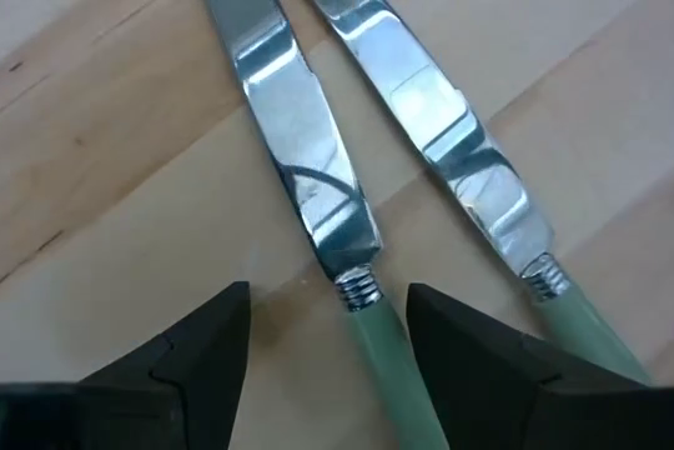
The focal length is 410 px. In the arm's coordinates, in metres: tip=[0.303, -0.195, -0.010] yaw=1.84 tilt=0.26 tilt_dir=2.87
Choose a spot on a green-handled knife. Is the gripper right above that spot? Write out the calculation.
Green-handled knife: at (277, 79)
Where the gripper would land: (330, 299)
Error right in the picture ≈ -0.014 m
Error up in the picture ≈ 0.056 m
Picture right, in the arm's axes = (cos(yaw), sin(yaw)) = (cos(1.84), sin(1.84)) = (-0.266, 0.964)
Picture up, in the arm's axes = (-sin(yaw), cos(yaw)) = (-0.964, -0.266)
Move = error right × picture right + error up × picture up = -0.014 × (-0.266, 0.964) + 0.056 × (-0.964, -0.266) = (-0.050, -0.028) m
New position = tip + move = (0.303, -0.195) + (-0.050, -0.028) = (0.253, -0.223) m
Length of the move = √((-0.050)² + (-0.028)²) = 0.057 m
Lined up (within 0.02 m)? 0.057 ≥ 0.02, so no
